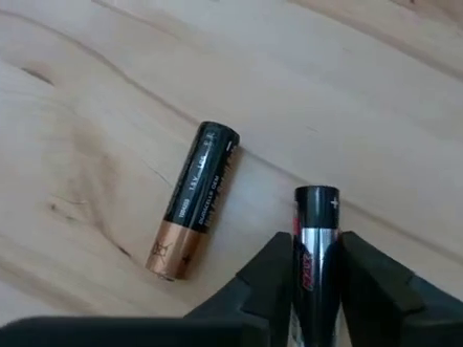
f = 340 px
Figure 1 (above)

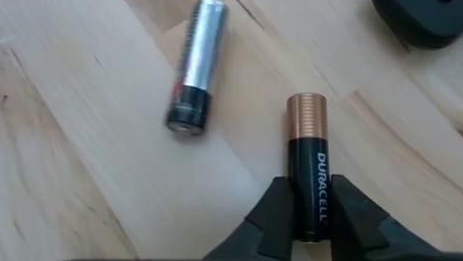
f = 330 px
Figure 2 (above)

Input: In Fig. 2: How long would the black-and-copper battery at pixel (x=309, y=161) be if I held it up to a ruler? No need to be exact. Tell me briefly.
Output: Around 5 centimetres, longest side.
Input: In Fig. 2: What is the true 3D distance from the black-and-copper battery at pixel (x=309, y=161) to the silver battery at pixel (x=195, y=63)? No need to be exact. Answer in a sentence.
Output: They're about 5 centimetres apart.
